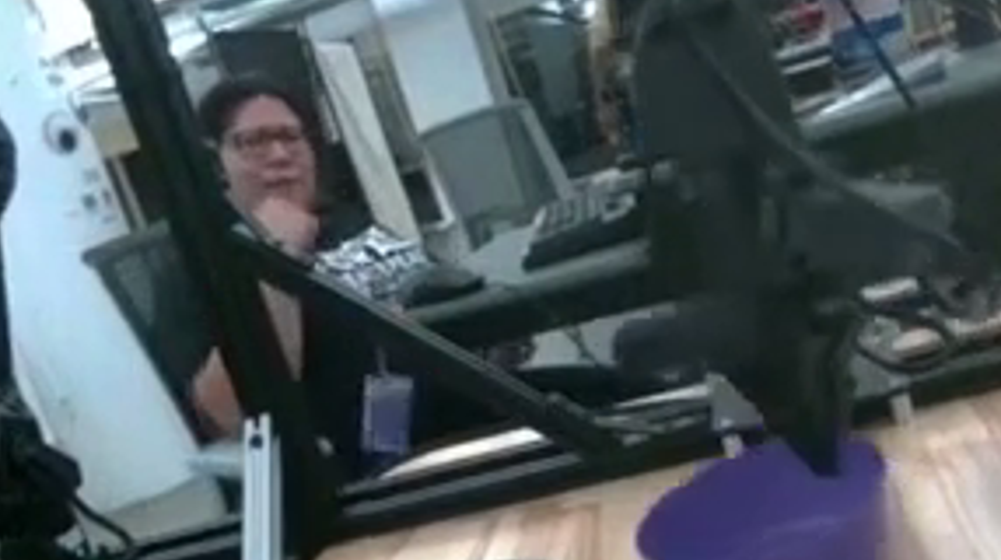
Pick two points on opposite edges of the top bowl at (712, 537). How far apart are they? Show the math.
True size ~ 11.1 cm
Opposite edges: (638, 540), (880, 540)
Size in the image = 880 - 638 = 242 px
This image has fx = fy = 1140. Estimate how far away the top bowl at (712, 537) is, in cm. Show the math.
Distance from the camera = focal length * true size / size in the image = 1140 * 11.1 / 242 = 52.3 cm
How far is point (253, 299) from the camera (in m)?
0.782
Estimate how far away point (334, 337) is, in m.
0.840
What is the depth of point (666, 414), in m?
0.800
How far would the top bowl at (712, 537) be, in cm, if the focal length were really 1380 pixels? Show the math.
Distance from the camera = focal length * true size / size in the image = 1380 * 11.1 / 242 = 63.3 cm
